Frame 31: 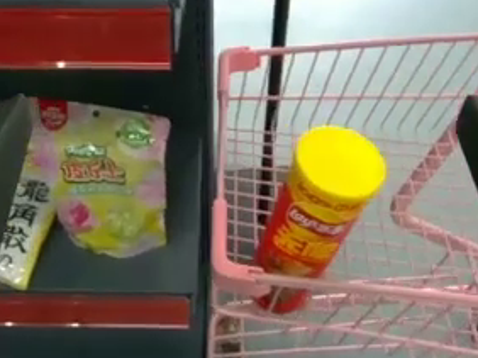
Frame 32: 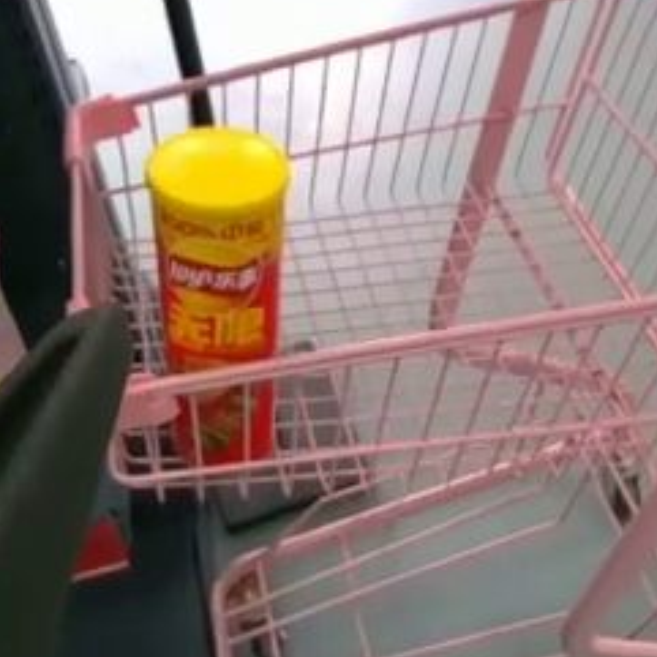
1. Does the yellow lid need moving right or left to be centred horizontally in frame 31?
left
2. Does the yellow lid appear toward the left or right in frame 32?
left
